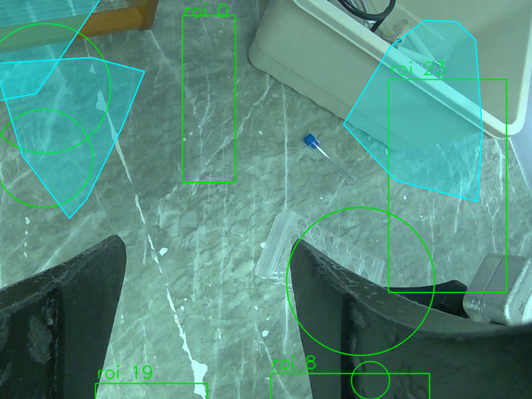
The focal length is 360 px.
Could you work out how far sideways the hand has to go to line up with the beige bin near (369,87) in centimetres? 15.8 right
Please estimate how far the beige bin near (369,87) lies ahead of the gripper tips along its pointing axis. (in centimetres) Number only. 25.0
